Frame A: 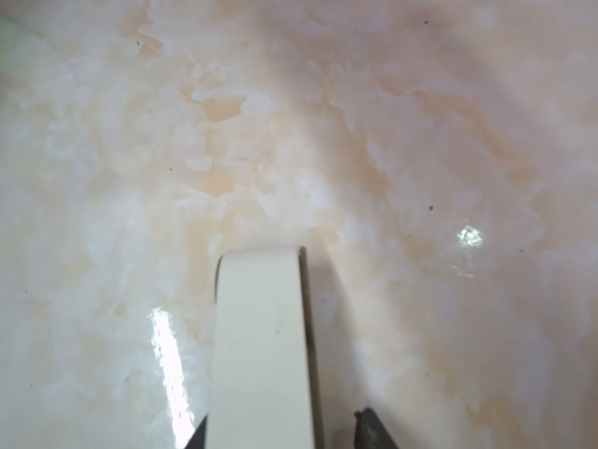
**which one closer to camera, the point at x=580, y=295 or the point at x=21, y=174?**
the point at x=580, y=295

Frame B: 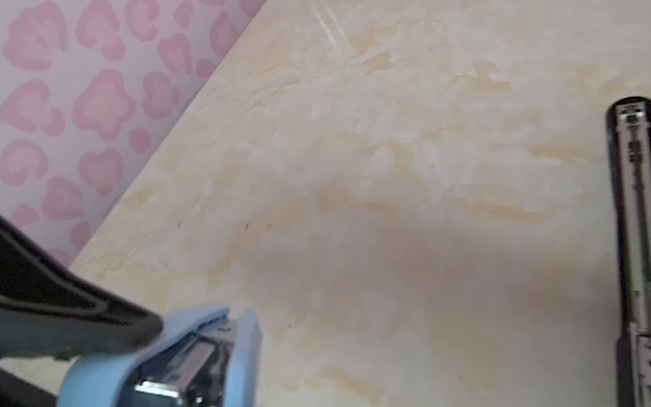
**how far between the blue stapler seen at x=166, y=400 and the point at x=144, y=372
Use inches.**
0.3 in

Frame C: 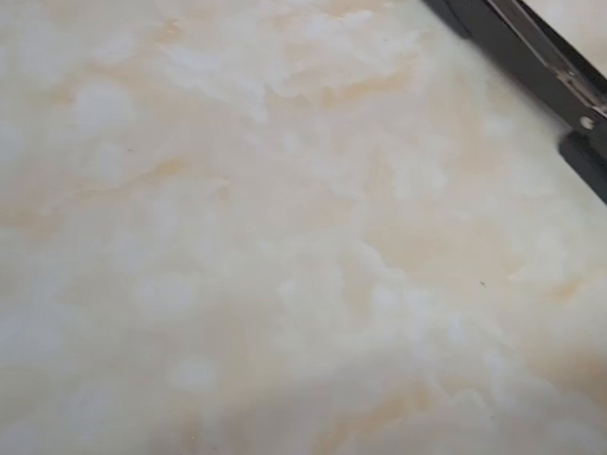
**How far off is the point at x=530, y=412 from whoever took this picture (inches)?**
7.8 in

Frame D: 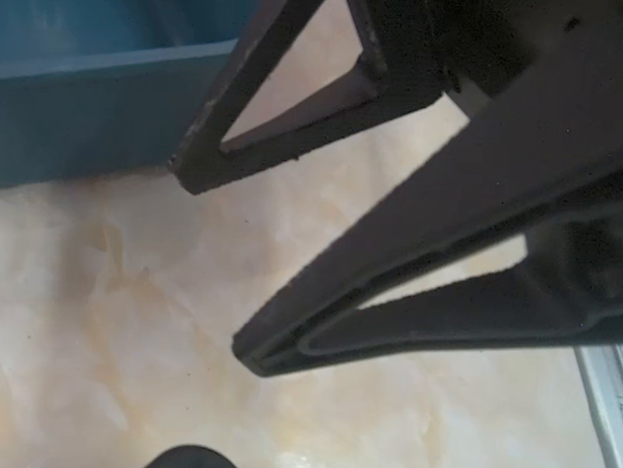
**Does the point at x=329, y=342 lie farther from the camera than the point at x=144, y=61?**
no

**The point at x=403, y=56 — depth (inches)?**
6.6 in

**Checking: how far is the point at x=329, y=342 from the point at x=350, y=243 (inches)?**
1.0 in

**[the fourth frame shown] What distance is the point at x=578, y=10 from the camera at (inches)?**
4.0 in

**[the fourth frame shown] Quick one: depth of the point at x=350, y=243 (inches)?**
4.2 in

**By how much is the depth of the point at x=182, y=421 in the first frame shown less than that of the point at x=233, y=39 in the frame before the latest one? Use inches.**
7.3 in

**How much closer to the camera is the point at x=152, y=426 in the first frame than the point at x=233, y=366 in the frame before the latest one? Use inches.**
4.6 in

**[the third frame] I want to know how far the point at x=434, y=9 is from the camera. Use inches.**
11.4 in

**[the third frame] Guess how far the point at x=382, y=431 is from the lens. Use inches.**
7.9 in

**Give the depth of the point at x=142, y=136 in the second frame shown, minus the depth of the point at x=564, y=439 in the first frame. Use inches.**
25.2 in

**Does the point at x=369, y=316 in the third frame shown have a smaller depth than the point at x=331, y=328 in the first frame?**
no

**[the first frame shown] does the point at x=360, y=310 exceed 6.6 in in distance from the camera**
no

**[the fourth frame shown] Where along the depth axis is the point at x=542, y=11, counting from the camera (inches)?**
4.4 in

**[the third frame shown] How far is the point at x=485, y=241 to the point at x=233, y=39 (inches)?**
6.1 in

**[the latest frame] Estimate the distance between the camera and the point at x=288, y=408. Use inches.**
8.0 in

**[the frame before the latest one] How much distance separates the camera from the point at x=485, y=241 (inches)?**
9.1 in

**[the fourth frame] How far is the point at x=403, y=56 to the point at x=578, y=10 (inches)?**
2.7 in

